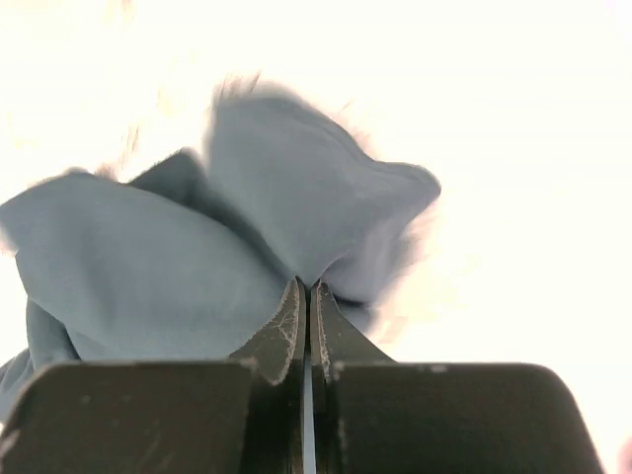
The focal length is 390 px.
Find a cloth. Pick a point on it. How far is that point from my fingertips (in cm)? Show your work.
Where the fingertips would meet: pixel (309, 292), depth ≈ 14.9 cm
Cloth: pixel (168, 266), depth ≈ 20.8 cm
Ahead = object depth - fingertip depth = 20.8 - 14.9 = 5.9 cm
Right of the fingertips ≈ -7.7 cm
Down from the fingertips ≈ -0.6 cm
Total distance = sqrt(ahead^2 + right^2 + down^2) = sqrt(5.9^2 + (-7.7)^2 + (-0.6)^2) = 9.7 cm
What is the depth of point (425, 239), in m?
0.309
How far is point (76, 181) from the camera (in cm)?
22.5
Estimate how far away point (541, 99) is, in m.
0.307
